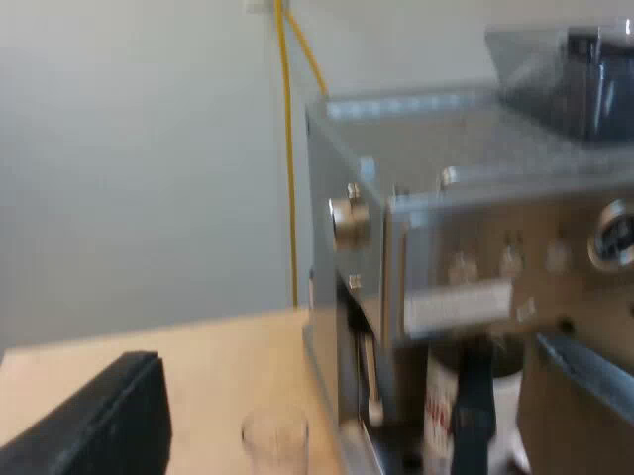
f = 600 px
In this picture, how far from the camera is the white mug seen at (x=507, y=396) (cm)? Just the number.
45.0
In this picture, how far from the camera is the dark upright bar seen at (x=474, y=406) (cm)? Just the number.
35.9
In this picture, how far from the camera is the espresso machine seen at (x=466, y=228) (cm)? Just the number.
34.0
